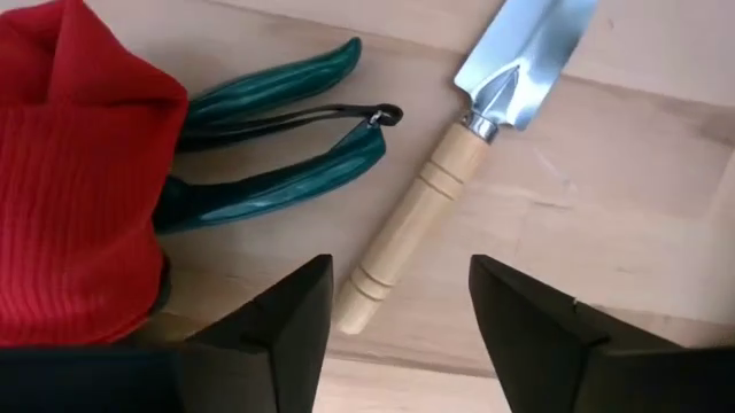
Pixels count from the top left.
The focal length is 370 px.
**Measuring each object's horizontal distance from the right edge of the image, which is farther, the pruners at (287, 185) or the trowel at (453, 161)?**
the pruners

**Listing the trowel at (453, 161) and the pruners at (287, 185) by position from left to right, someone accidentally reversed the order. Which ended up last, the trowel at (453, 161) or the pruners at (287, 185)?**
the pruners

